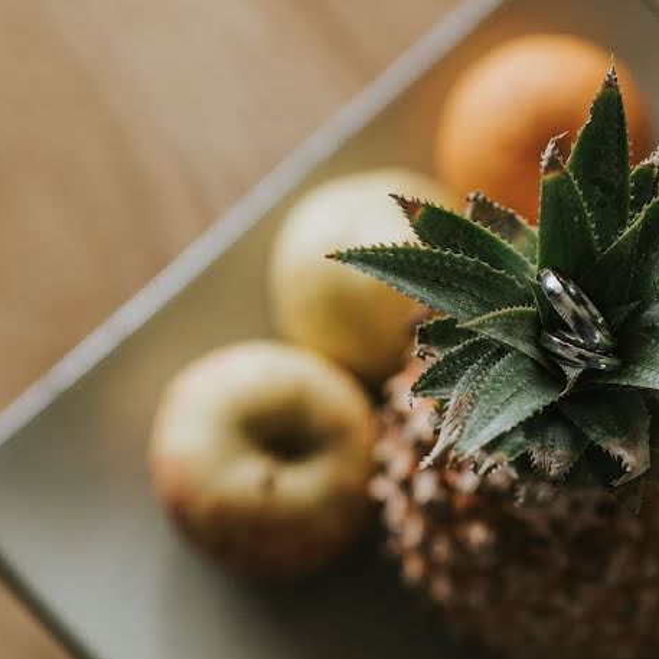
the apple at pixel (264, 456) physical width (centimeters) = 7.3
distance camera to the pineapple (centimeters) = 54.3
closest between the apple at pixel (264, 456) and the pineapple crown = pineapple crown
